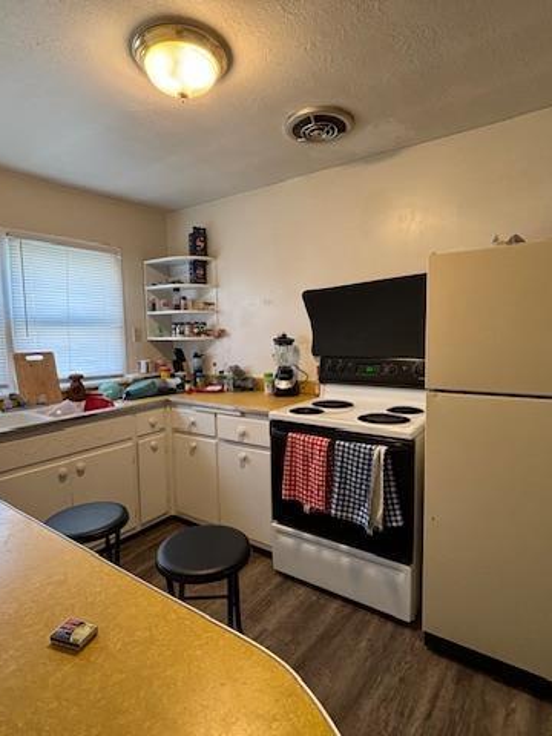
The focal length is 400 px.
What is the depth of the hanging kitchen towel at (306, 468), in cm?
189.6
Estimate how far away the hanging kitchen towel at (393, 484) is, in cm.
170.2
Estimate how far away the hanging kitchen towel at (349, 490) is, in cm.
176.4
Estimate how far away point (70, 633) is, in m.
0.65
